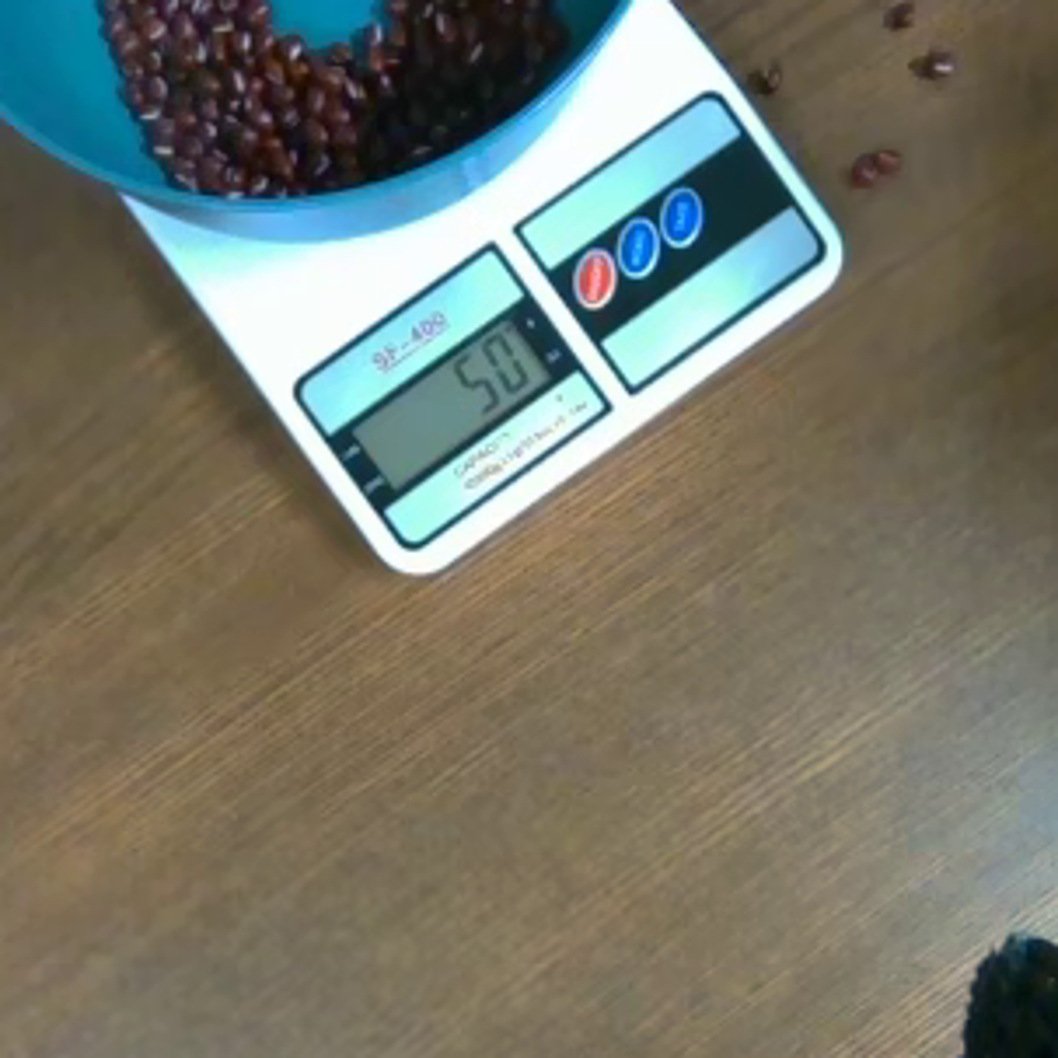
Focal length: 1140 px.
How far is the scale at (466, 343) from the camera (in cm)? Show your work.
True span: about 15.3 cm
Edges: (266, 400), (724, 75)
Apparent span = sqrt((724 - 266)^2 + (400 - 75)^2) = 562 px
Distance from the camera = focal length * true span / apparent span = 1140 * 15.3 / 562 = 31.0 cm
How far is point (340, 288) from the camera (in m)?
0.305
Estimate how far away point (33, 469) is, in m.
0.326
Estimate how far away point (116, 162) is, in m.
0.274
